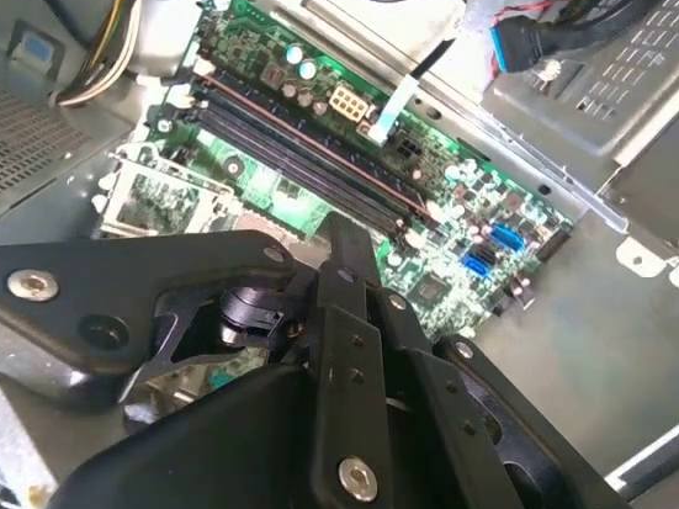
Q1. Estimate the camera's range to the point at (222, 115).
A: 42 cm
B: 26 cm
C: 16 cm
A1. B

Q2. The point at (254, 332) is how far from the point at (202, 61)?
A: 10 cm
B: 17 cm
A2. B

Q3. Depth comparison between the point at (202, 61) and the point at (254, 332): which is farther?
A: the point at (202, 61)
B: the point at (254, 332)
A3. A

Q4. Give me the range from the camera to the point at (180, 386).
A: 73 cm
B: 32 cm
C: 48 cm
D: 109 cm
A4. B

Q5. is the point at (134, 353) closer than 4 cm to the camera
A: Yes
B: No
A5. B

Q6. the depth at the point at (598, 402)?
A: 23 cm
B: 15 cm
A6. A

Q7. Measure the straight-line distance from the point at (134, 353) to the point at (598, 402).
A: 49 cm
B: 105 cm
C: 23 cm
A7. C

